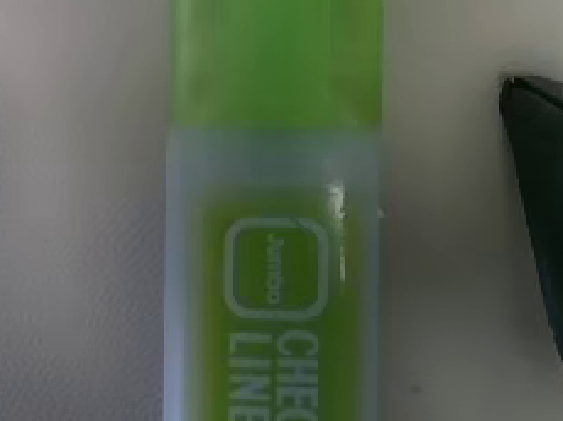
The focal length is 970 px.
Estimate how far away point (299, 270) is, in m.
0.111
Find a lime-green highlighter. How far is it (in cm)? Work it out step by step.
Location: (272, 148)
Edge pixels: (169, 174), (377, 177)
Size in pixels = √((377 - 169)² + (177 - 174)²) = 208 px
Physical size ≈ 2.4 cm
Distance from the camera = focal length · physical size / size in pixels = 970 · 2.4 / 208 = 11.2 cm
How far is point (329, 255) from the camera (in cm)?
11.0
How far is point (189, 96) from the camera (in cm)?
11.3
